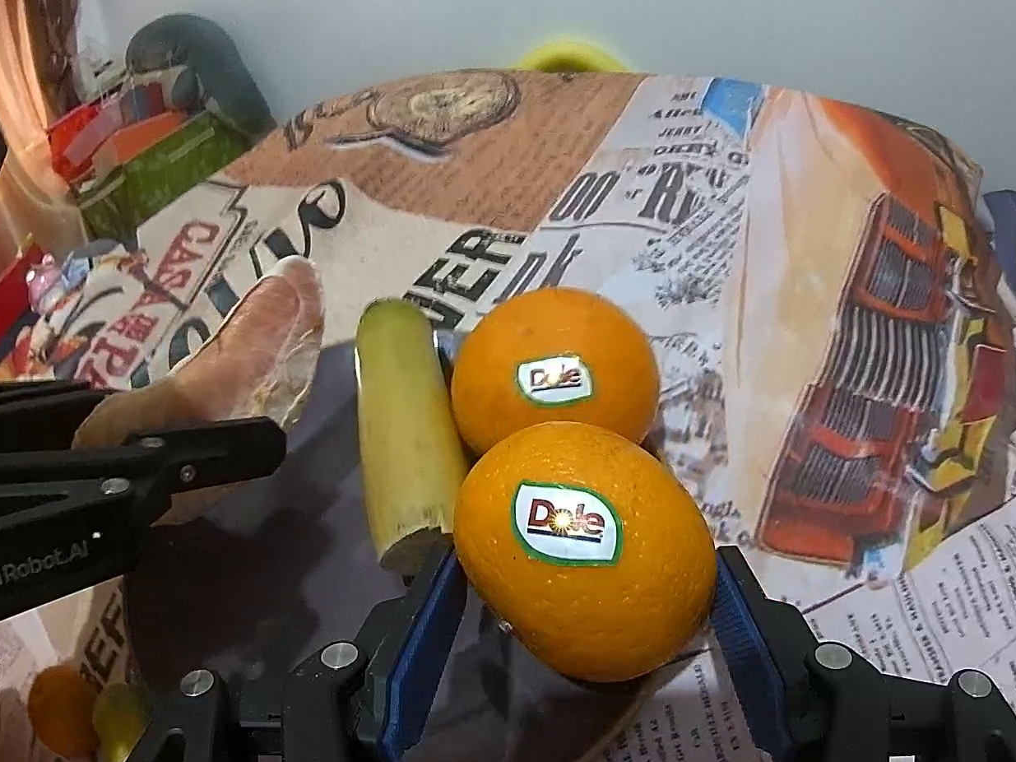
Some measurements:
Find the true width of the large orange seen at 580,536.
54 millimetres.
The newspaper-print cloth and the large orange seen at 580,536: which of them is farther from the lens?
The newspaper-print cloth.
